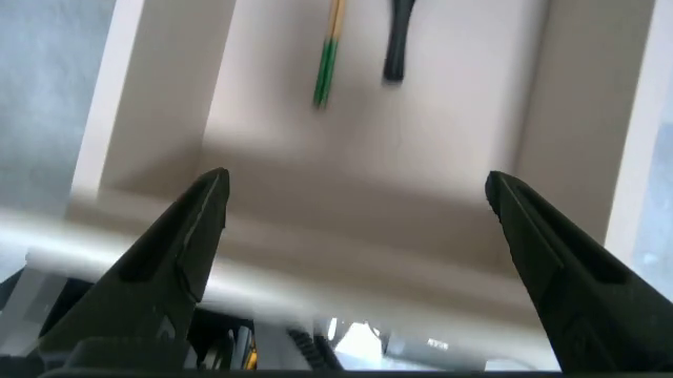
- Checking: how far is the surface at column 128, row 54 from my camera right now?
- Approx. 23.2 cm
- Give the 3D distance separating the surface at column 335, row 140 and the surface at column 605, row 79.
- Approx. 24.1 cm
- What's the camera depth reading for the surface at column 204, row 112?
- Approx. 36.7 cm
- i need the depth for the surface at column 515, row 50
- Approx. 38.6 cm
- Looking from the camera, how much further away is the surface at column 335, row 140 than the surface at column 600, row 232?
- Approx. 16.1 cm
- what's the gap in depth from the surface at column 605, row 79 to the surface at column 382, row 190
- Approx. 12.9 cm
